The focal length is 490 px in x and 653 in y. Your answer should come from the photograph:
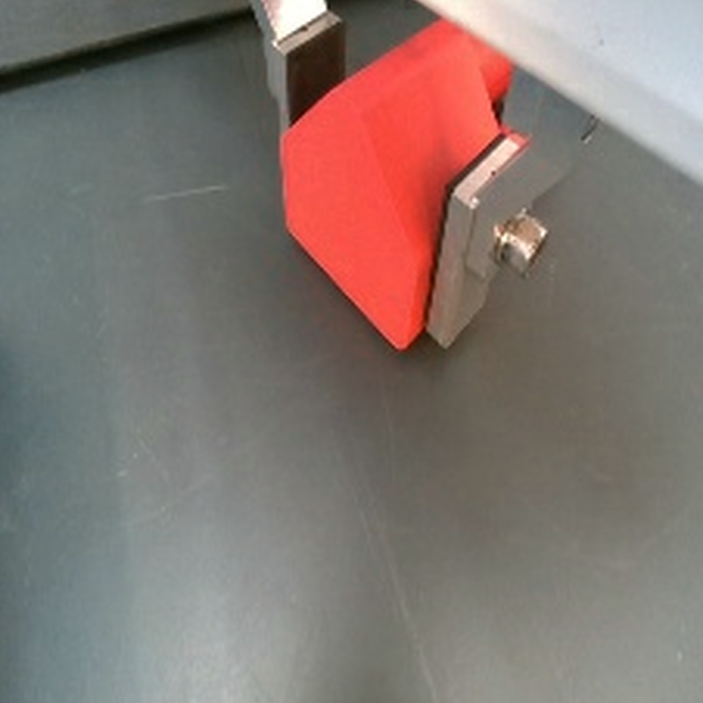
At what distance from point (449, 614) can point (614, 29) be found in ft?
0.306

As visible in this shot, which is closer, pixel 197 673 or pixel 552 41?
pixel 552 41

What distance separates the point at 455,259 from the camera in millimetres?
113

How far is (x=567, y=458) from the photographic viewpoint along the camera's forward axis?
0.130 meters

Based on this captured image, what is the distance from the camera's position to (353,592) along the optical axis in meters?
0.115

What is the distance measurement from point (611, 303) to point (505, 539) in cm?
7.0

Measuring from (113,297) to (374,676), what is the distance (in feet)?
0.365

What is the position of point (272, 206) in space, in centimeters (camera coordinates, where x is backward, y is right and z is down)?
(-16.6, -2.7, -3.7)

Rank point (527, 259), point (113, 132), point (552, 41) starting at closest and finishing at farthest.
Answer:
point (552, 41) → point (527, 259) → point (113, 132)

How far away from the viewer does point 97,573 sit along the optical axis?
11.6cm

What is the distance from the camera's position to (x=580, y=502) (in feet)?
0.411

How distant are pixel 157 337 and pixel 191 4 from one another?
0.119 meters

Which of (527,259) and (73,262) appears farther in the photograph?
(73,262)

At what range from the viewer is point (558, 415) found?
0.135m

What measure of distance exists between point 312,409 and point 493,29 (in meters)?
0.085

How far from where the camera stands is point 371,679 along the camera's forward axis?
4.25 inches

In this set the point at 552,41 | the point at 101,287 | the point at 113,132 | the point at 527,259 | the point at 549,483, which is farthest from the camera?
the point at 113,132

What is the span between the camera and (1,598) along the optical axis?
113 millimetres

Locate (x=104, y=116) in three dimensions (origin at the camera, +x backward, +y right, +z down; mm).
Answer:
(-185, -96, -68)

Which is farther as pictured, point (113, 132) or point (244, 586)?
point (113, 132)

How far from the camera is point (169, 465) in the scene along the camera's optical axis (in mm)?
127

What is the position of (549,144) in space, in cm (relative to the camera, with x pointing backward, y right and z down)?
(-9.7, 4.0, -3.1)

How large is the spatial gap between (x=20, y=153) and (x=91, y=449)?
0.103 meters
